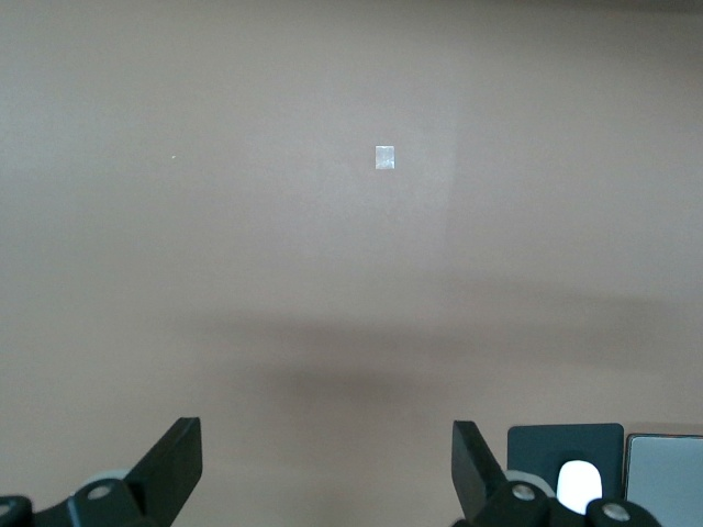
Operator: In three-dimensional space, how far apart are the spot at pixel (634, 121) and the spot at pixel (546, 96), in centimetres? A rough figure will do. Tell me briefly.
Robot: 12 centimeters
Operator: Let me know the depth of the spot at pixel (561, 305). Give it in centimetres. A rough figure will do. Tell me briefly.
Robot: I'd say 57 centimeters.
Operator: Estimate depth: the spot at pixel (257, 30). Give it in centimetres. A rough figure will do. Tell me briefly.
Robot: About 54 centimeters.
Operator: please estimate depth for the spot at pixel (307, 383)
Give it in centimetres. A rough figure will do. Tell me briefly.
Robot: Looks like 59 centimeters.
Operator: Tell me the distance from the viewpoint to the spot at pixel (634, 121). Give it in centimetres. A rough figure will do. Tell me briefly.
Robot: It's 54 centimeters away.
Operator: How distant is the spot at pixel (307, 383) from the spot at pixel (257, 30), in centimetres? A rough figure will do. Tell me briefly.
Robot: The distance is about 47 centimeters.
